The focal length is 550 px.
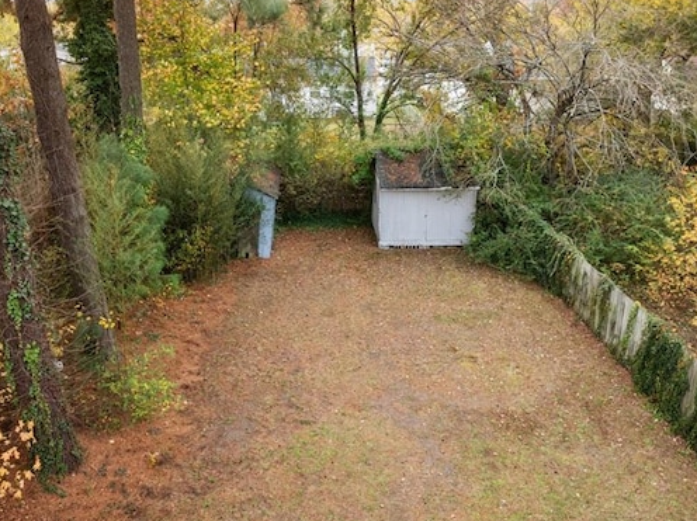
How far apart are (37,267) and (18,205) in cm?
79

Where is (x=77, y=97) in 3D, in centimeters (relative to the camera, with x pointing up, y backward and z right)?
(368, -1200, -611)

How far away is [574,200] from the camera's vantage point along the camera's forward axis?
39.5ft

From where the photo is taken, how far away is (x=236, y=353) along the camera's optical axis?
28.8 feet

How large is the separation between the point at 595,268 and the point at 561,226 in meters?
2.17

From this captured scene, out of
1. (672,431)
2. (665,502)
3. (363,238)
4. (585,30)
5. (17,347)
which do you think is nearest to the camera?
(17,347)

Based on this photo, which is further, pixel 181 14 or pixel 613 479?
pixel 181 14

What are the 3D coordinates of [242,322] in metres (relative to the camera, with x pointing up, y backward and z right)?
(-1.11, -9.84, -1.92)

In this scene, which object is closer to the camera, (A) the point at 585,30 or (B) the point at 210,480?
(B) the point at 210,480

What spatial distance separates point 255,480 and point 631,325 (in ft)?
19.5

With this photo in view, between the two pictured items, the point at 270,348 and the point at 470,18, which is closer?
the point at 270,348

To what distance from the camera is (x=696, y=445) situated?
6.75m

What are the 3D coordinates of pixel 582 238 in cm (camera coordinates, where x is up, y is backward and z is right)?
(47, -1162, 484)

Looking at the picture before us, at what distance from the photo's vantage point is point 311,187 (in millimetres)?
15212

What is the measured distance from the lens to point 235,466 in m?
6.20

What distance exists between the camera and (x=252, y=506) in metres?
5.65

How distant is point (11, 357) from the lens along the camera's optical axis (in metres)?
5.12

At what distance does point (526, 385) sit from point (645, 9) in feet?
37.5

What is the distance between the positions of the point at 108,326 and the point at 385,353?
424 cm

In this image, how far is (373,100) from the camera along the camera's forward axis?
19.0m

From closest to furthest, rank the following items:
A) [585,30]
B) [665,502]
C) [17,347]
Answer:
[17,347] < [665,502] < [585,30]

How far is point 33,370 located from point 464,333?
22.0ft

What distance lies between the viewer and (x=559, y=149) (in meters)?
12.6
